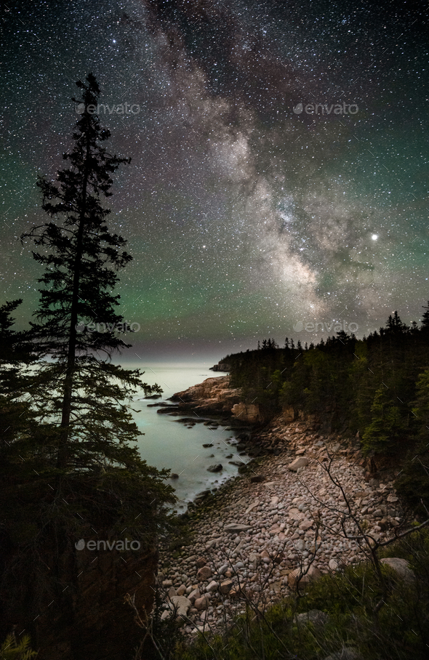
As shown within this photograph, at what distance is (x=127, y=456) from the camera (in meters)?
7.54

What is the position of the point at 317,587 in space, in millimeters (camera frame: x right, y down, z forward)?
(2766, 6929, 6906)

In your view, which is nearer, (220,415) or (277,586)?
(277,586)

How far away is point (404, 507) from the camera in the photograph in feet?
36.6

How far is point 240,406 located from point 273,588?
26983 millimetres

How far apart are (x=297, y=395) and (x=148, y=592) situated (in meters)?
24.6

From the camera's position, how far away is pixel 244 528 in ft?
40.8

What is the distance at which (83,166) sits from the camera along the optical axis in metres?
8.34

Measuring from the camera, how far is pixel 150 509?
7109mm

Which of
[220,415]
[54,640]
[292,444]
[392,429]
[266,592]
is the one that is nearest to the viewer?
[54,640]

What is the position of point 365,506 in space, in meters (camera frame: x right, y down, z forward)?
(7.06, 8.25, 12.02)

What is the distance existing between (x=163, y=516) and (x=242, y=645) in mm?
3119

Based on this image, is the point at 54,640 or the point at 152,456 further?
the point at 152,456

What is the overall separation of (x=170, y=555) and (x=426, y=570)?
11002 millimetres

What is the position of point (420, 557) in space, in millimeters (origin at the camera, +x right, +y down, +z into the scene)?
(4357, 4818, 5430)

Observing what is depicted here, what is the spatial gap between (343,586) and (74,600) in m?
6.48

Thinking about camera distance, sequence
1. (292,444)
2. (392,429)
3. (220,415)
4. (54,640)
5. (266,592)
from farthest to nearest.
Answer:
(220,415) → (292,444) → (392,429) → (266,592) → (54,640)

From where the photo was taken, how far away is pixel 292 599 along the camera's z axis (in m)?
7.18

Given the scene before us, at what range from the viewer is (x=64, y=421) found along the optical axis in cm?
729

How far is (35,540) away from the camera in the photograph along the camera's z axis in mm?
5750

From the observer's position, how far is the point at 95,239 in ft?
27.8

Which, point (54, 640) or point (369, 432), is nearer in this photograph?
point (54, 640)

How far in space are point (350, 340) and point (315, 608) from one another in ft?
170
